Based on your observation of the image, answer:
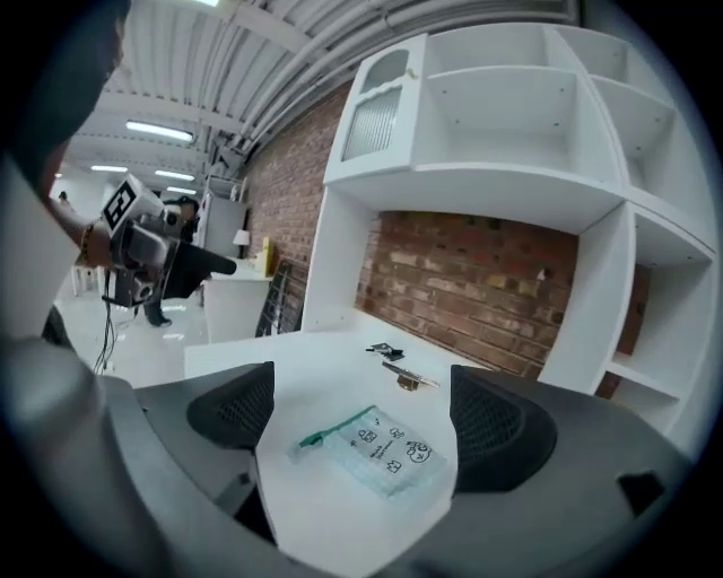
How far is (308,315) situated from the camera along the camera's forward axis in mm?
572

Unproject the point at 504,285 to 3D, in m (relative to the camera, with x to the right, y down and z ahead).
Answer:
(0.443, -0.001, 0.433)

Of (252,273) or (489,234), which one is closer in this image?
(489,234)

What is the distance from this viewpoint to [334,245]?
0.57m

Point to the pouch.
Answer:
(377, 446)

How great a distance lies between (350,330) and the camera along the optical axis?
2.215ft

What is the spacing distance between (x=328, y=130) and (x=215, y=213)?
71.17 inches

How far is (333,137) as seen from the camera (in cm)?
94.7

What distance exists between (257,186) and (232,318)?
1890 mm

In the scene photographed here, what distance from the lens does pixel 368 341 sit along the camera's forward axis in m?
0.61

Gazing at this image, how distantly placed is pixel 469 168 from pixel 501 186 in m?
0.08

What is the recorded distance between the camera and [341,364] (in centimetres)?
44.9

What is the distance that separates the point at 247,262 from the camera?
1.71 meters

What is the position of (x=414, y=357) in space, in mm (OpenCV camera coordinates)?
(180, 243, 535)

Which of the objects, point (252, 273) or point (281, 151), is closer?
point (252, 273)

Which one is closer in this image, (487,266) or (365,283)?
(487,266)

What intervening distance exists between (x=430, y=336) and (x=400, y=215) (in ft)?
1.63

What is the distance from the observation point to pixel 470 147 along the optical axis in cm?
40.8
